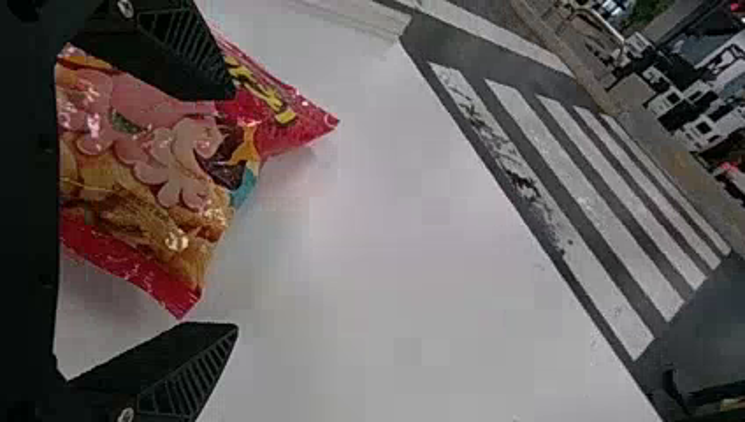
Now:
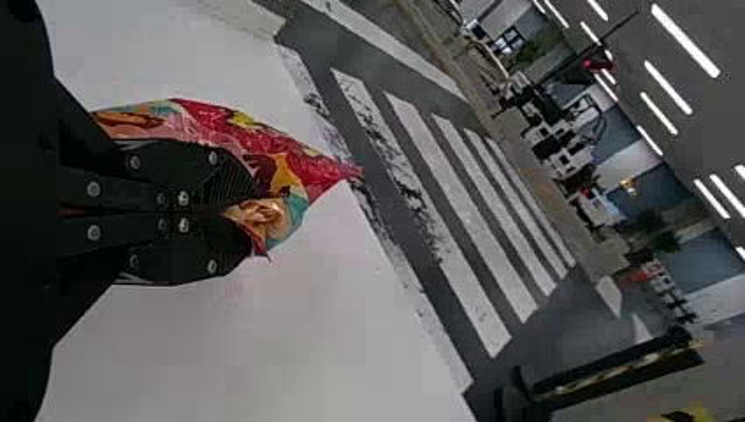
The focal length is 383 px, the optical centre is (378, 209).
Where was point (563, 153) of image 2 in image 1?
[701, 120]
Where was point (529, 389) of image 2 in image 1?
[685, 400]
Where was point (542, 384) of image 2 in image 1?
[700, 395]
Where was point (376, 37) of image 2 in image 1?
[470, 23]
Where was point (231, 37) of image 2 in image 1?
[364, 43]
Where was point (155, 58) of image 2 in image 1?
[309, 73]
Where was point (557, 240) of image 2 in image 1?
[702, 223]
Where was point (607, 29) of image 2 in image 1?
out of view
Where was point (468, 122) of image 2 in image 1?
[577, 99]
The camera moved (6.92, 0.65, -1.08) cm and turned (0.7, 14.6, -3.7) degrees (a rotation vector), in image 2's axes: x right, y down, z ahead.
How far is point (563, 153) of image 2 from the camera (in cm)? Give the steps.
Same point in image 1: (701, 120)
Lens distortion: small
With the camera's turn undone = (701, 120) rotated by (-0.7, -14.6, 3.7) degrees = (564, 153)
Shift in x = 564 − 563 = 1 px, too small to triangulate
Estimated depth ≈ 819.6 cm
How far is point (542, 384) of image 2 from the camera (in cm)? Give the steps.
Same point in image 1: (700, 395)
Lens distortion: small
With the camera's turn undone = (700, 395) rotated by (-0.7, -14.6, 3.7) degrees = (551, 387)
Shift in x = 551 − 542 = 9 px, too small to triangulate
Estimated depth ≈ 225.9 cm
